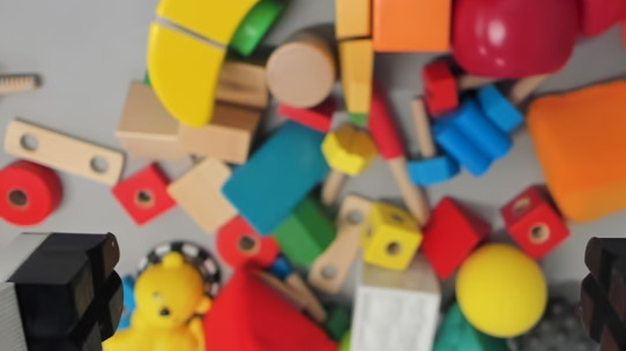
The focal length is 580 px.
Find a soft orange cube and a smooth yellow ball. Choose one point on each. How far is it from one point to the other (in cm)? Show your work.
Soft orange cube: at (601, 146), depth ≈ 37.9 cm
Smooth yellow ball: at (500, 288), depth ≈ 39.7 cm
Difference across the image ≈ 11.5 cm
Depth difference = 39.7 − 37.9 = 1.8 cm
Straight-line distance = √(difference across the image² + depth difference²) = √(11.5² + 1.8²) = 11.6 cm
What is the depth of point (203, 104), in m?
0.34
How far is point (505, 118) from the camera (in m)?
0.38
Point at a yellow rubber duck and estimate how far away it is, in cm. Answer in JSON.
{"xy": [161, 316], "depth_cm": 42.8}
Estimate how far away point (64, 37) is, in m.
0.40
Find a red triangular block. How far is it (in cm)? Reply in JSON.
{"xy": [259, 327], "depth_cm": 39.8}
